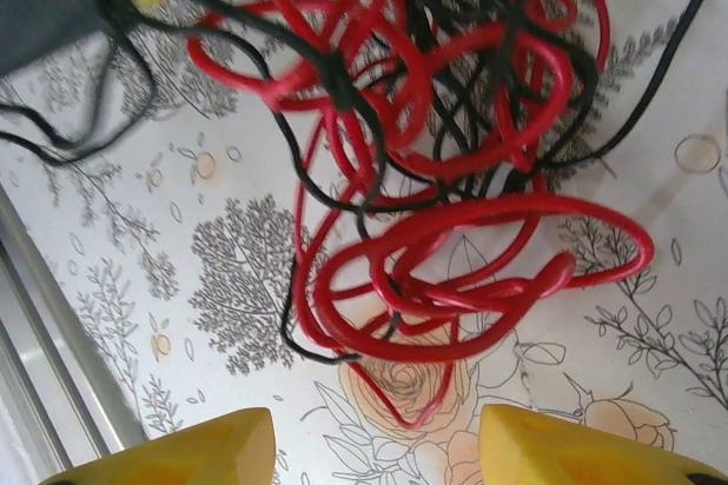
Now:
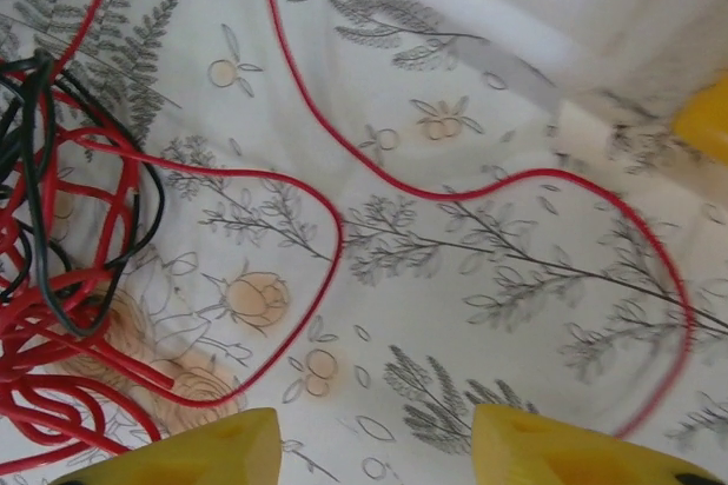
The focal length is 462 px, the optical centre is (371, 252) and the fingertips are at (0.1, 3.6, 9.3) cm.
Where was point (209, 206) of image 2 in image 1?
[606, 305]
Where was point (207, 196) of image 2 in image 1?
[610, 293]
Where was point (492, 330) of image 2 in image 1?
out of view
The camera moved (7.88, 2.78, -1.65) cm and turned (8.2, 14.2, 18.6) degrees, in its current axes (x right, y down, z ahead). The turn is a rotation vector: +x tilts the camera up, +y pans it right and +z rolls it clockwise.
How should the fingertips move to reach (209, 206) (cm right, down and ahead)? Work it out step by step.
Same point in image 1: (606, 305)
Lens distortion: small
With the camera's turn undone = (606, 305) rotated by (-8.2, -14.2, -18.6) degrees = (494, 310)
Disparity in x = 494 - 209 = 285 px
Pixels from centre = 494 - 371 = 123 px
Depth = (focal length * move right - pixels from centre * move ahead) / disparity = (462 * 7.88 - 123 * (-1.65)) / 285 = (3640.56 - (-202.95)) / 285 = 3843.51 / 285 = 13.5 cm
Right of the camera = (x - centre x) * depth / focal length = (209 - 371) * 13.5 / 462 = -4.7 cm
Down from the camera = (y - centre y) * depth / focal length = (206 - 252) * 13.5 / 462 = -1.3 cm
From the fingertips = (right, down, depth) - fingertips = (-4.7, -1.3, 13.5) - (0.1, 3.6, 9.3) = (-4.8, -4.9, 4.2) cm
Between the fingers? no
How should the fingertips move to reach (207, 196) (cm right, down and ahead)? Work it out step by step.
Same point in image 1: (610, 293)
Lens distortion: small
With the camera's turn undone = (610, 293) rotated by (-8.2, -14.2, -18.6) degrees = (493, 298)
Disparity in x = 493 - 207 = 286 px
Pixels from centre = 493 - 371 = 122 px
Depth = (focal length * move right - pixels from centre * move ahead) / disparity = (462 * 7.88 - 122 * (-1.65)) / 286 = (3640.56 - (-201.3)) / 286 = 3841.86 / 286 = 13.4 cm
Right of the camera = (x - centre x) * depth / focal length = (207 - 371) * 13.4 / 462 = -4.8 cm
Down from the camera = (y - centre y) * depth / focal length = (196 - 252) * 13.4 / 462 = -1.6 cm
From the fingertips = (right, down, depth) - fingertips = (-4.8, -1.6, 13.4) - (0.1, 3.6, 9.3) = (-4.9, -5.2, 4.1) cm
Between the fingers? no
